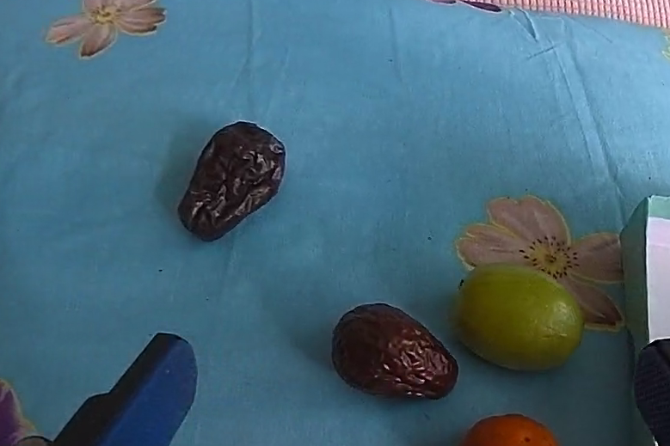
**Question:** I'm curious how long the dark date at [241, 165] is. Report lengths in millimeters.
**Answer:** 54

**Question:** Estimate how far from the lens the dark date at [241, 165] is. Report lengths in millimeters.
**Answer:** 214

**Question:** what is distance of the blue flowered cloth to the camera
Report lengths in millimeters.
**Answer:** 233

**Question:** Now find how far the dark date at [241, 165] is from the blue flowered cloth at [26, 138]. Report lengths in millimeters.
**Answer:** 142

